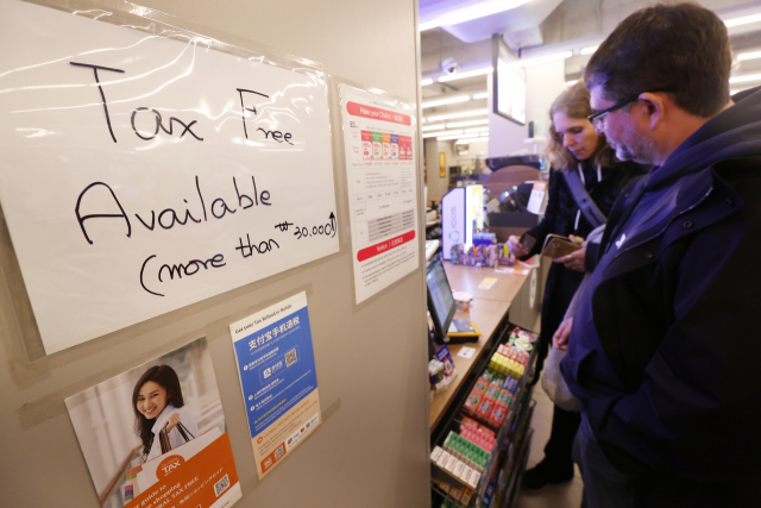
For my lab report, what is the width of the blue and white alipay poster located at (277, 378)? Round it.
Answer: 4 in
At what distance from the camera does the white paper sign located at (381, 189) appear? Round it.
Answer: 23 in
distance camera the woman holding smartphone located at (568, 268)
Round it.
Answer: 52 in
